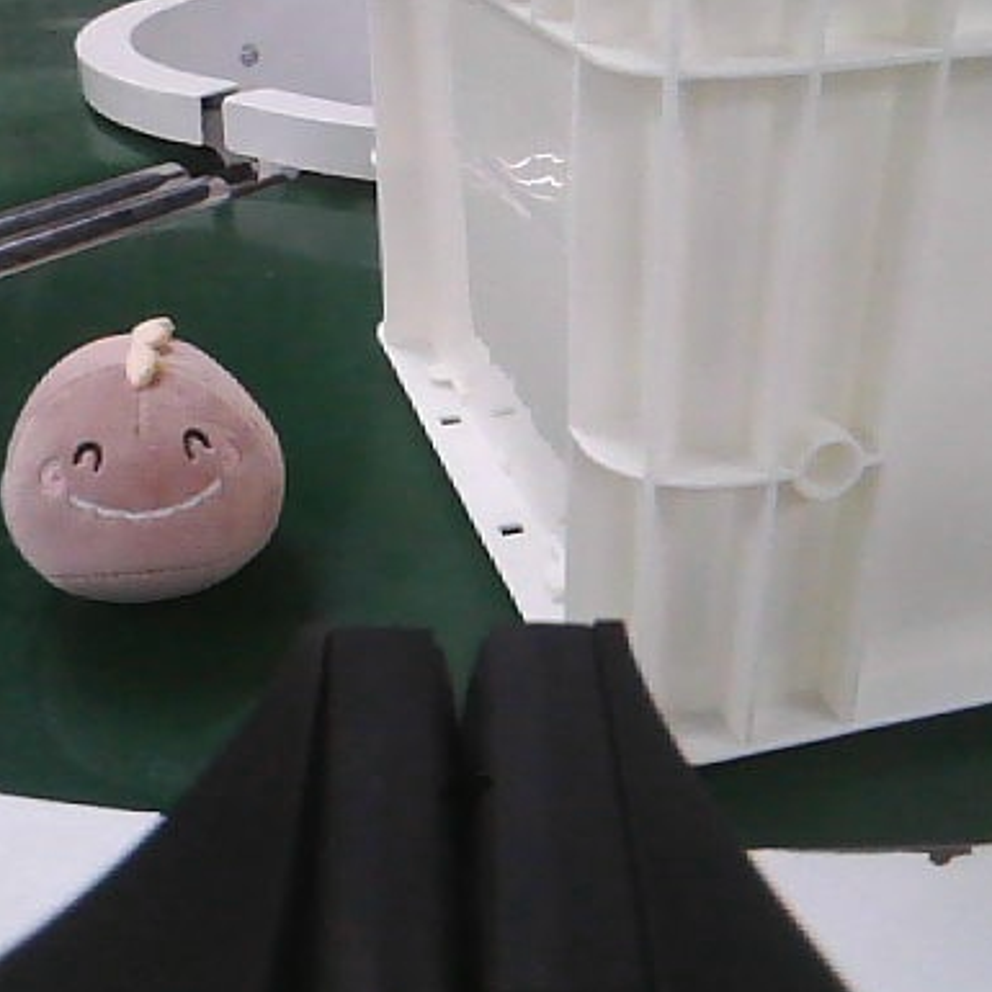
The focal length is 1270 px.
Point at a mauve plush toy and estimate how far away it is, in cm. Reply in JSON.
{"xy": [143, 472], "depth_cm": 35.3}
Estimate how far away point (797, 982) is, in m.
0.069
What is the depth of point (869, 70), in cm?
25.7
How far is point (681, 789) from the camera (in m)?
0.089
